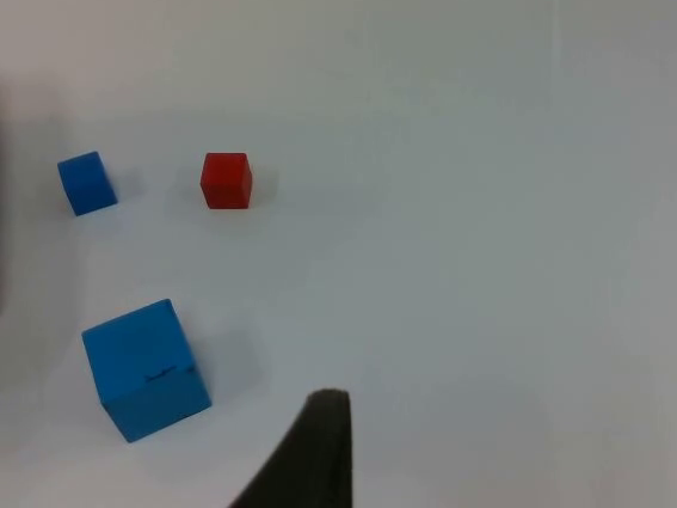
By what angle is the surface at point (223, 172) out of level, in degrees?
3 deg.

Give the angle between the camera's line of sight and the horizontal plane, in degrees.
50 deg.

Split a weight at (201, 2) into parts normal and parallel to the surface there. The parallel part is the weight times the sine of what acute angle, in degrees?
0 deg.

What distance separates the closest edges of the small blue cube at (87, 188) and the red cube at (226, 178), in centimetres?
7 cm.

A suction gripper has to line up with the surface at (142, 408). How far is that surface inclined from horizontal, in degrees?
89 deg.

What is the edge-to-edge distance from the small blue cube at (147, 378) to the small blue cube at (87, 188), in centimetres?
14 cm.

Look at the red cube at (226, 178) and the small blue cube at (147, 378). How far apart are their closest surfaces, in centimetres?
11 cm.

